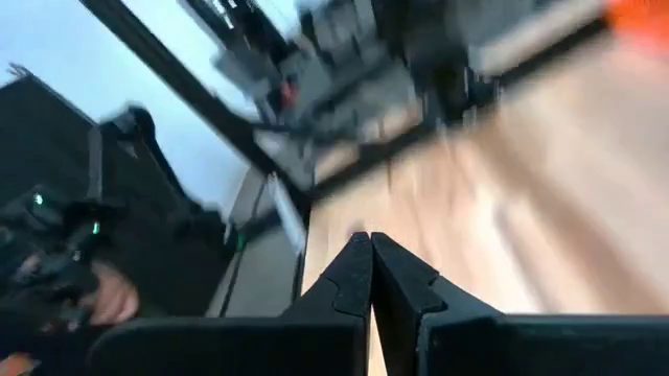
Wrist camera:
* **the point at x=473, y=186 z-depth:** 48.7cm
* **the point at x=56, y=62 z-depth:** 223.8cm
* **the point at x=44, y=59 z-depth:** 219.6cm
